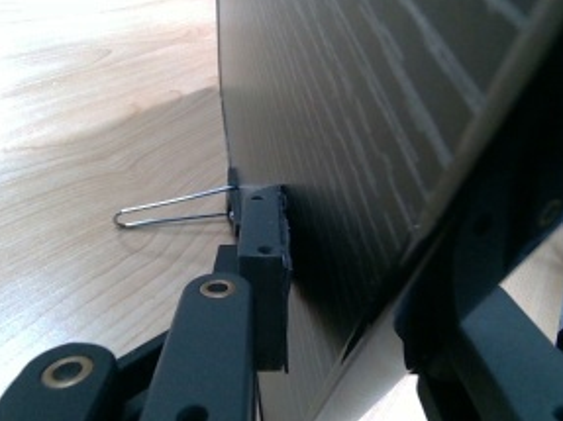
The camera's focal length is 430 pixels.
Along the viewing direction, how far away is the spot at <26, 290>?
202mm
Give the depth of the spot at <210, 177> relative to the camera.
297mm
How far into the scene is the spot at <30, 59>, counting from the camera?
299mm
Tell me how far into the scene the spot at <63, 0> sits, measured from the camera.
358mm
